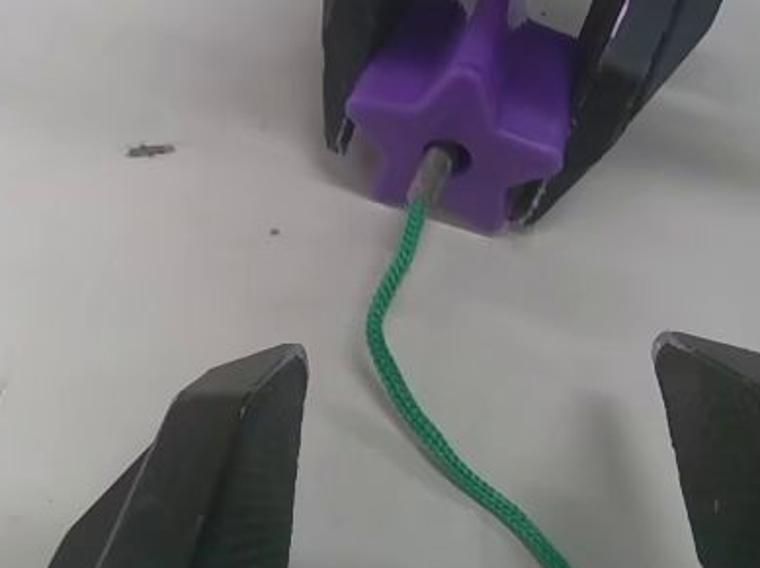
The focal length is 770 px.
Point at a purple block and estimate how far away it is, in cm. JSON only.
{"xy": [467, 73], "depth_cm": 11.2}
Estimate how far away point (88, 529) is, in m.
0.064
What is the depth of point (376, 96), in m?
0.118
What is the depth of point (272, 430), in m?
0.078
